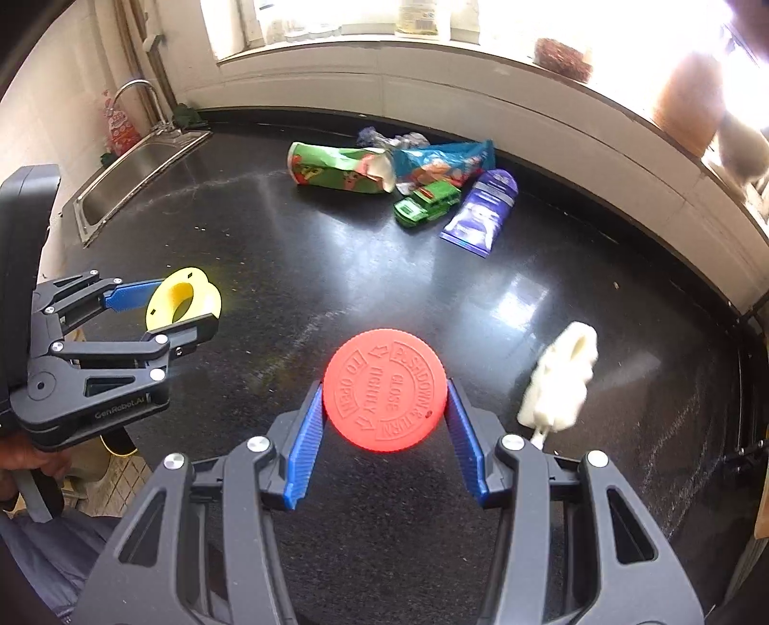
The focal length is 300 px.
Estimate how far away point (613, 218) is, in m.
0.286
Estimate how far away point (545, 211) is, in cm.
32.7
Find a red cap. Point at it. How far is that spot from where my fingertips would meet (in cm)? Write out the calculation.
Where the fingertips would meet: at (388, 397), depth ≈ 12.9 cm
Red cap: at (384, 396), depth ≈ 11.3 cm
Forward = object depth - fingertip depth = 11.3 - 12.9 = -1.6 cm
Right of the fingertips ≈ -0.2 cm
Down from the fingertips ≈ -0.5 cm
Total distance = sqrt(forward^2 + right^2 + down^2) = sqrt((-1.6)^2 + (-0.2)^2 + (-0.5)^2) = 1.7 cm
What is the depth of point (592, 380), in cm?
21.8
